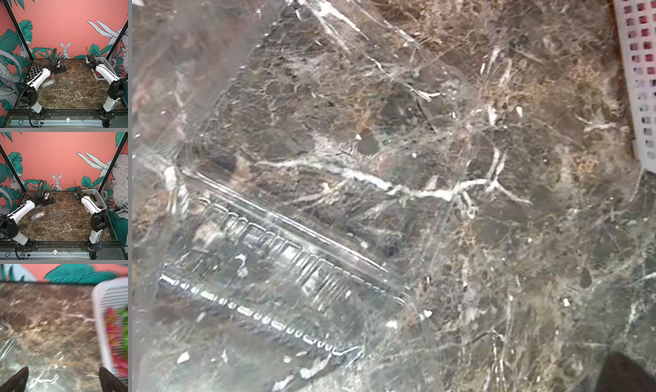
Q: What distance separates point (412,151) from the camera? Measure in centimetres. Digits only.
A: 34
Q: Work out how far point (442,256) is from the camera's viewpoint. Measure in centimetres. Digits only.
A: 36
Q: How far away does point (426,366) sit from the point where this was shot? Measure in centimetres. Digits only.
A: 36
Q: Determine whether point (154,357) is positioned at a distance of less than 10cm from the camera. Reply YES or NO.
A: NO
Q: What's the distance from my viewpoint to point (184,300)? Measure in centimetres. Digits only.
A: 26
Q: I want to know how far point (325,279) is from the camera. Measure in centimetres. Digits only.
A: 31
